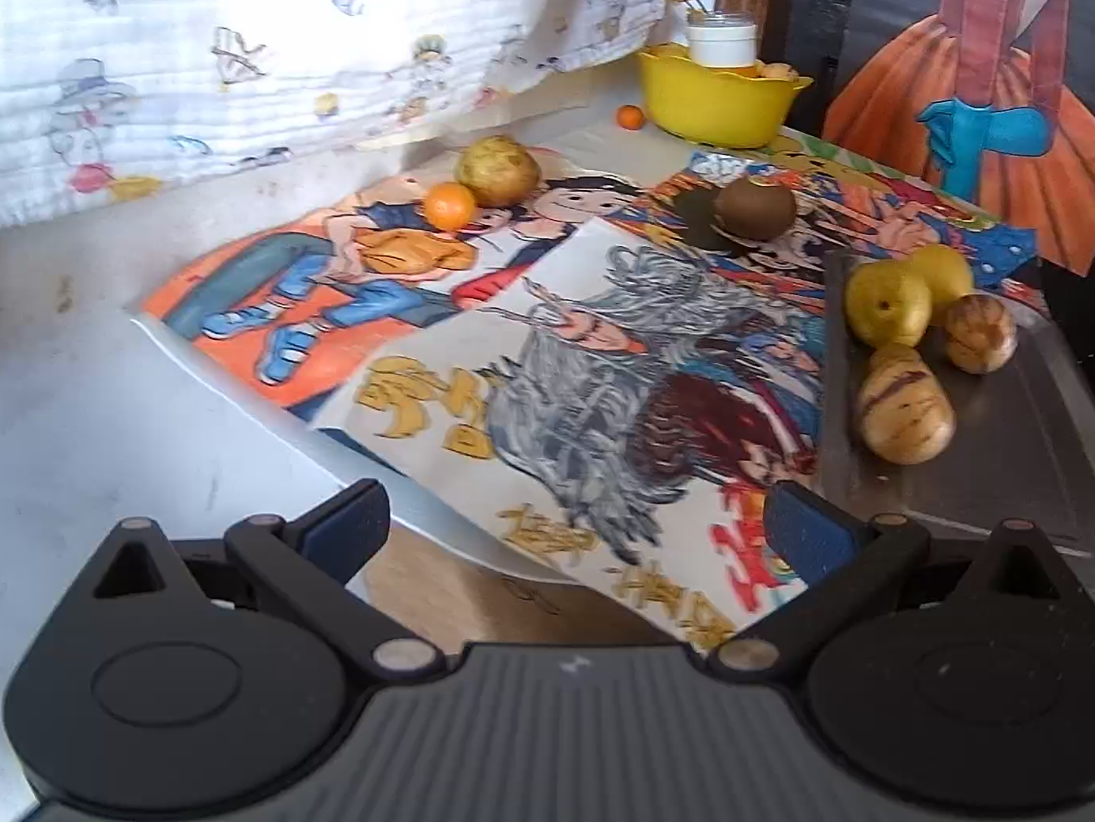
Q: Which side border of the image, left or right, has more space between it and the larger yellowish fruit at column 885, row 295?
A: left
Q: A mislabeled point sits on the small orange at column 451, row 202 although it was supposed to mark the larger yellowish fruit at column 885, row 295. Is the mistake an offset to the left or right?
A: left
